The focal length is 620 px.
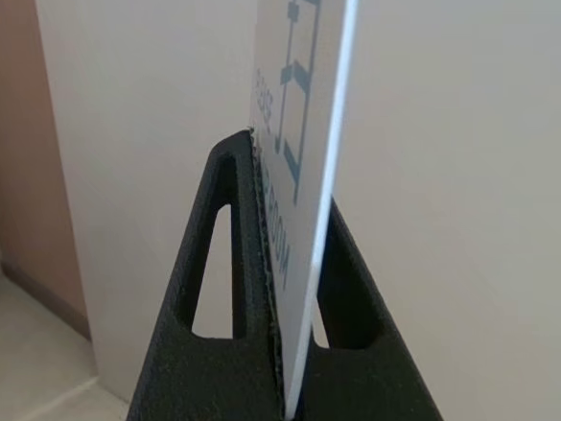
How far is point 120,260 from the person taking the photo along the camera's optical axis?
0.740 meters

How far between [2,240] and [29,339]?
203 millimetres

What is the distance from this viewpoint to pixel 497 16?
0.364m

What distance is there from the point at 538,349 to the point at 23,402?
2.546 feet

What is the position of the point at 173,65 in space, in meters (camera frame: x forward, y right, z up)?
(0.515, -0.093, 0.123)

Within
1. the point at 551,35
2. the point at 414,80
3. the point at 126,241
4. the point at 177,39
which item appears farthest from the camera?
the point at 126,241

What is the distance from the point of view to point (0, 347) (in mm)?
1000

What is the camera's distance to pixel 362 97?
1.442ft

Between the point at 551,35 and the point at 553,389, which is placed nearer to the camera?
the point at 551,35

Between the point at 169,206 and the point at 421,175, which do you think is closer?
the point at 421,175

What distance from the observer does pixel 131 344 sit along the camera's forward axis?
0.854 metres

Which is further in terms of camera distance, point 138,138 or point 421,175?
point 138,138

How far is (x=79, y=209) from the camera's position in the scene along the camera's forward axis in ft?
2.383

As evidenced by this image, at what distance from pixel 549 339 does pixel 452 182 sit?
143mm

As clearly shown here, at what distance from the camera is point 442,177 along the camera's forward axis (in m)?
0.444

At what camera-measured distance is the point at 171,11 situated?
48.4 cm

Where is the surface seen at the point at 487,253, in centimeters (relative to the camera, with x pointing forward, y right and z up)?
(46.3, 14.5, -3.1)

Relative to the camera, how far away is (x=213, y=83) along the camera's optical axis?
0.503m

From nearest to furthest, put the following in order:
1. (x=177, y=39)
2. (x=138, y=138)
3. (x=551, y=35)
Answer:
(x=551, y=35)
(x=177, y=39)
(x=138, y=138)

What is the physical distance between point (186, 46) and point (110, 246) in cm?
32.8

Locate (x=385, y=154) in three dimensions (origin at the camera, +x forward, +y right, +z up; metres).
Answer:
(0.457, 0.073, 0.040)

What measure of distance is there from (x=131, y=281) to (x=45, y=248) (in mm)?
319

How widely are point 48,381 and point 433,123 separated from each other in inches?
31.43
